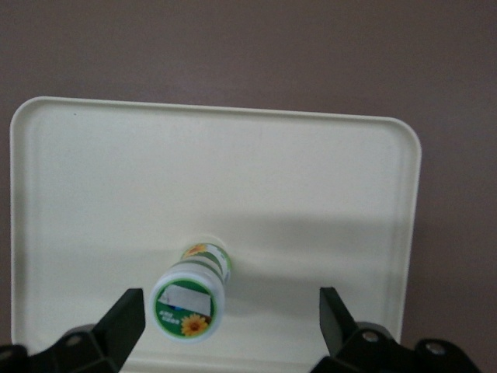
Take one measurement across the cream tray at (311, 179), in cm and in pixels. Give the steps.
Physical size ~ 38.7 cm
Edges: (11, 230), (409, 254)
Apparent size = sqrt((409 - 11)**2 + (254 - 230)**2) = 399 px
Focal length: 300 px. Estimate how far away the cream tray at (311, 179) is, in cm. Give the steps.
Depth = focal length * physical size / apparent size = 300 * 38.7 / 399 = 29.1 cm
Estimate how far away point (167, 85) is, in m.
0.28
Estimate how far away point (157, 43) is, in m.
0.28
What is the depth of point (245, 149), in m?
0.28
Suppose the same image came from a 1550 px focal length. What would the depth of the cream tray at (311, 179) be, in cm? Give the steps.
Depth = focal length * physical size / apparent size = 1550 * 38.7 / 399 = 150.3 cm
